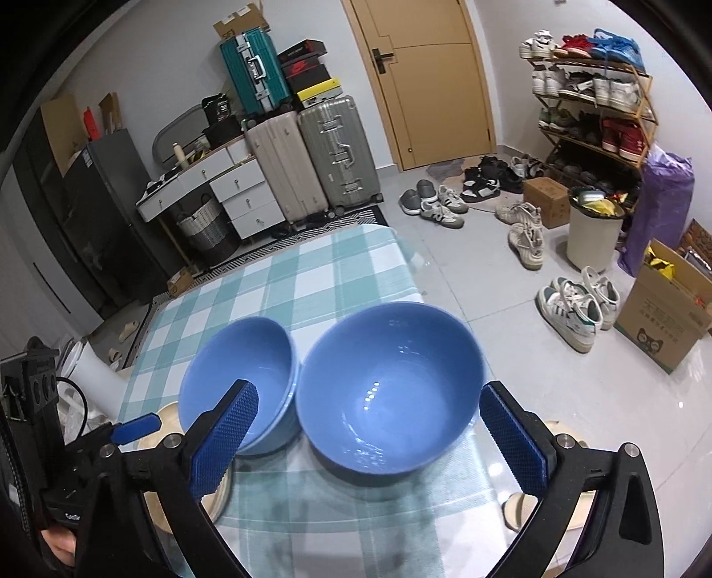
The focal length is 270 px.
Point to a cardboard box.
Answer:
[663, 320]

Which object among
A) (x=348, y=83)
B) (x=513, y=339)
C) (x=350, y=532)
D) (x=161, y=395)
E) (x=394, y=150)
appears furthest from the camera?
(x=394, y=150)

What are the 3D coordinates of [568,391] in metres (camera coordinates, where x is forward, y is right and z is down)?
(0.648, 0.616, 0.261)

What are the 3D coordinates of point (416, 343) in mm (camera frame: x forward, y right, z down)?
(307, 55, 42)

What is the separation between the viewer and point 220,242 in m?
1.847

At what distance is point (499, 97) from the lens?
5.578ft

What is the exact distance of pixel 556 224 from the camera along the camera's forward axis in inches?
45.14

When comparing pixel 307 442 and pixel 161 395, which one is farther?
pixel 161 395

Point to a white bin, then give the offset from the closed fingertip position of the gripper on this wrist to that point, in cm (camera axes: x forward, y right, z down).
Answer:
(594, 236), offset (63.6, 87.9, -31.2)

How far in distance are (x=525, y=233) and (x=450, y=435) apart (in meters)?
1.078

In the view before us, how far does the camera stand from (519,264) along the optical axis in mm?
1064

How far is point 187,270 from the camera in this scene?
6.160 feet

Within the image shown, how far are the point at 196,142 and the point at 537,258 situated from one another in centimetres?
238.5

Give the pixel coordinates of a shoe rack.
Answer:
[596,111]

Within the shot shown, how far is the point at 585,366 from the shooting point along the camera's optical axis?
67.1 centimetres

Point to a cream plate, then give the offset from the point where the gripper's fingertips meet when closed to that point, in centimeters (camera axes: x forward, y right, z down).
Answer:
[166,420], offset (21.3, -34.7, 15.9)

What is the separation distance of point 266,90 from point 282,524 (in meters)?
1.938

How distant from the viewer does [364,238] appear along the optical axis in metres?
0.595

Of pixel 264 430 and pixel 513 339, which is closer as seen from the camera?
pixel 264 430

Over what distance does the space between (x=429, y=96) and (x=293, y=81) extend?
111.4cm

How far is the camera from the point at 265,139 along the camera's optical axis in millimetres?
1377
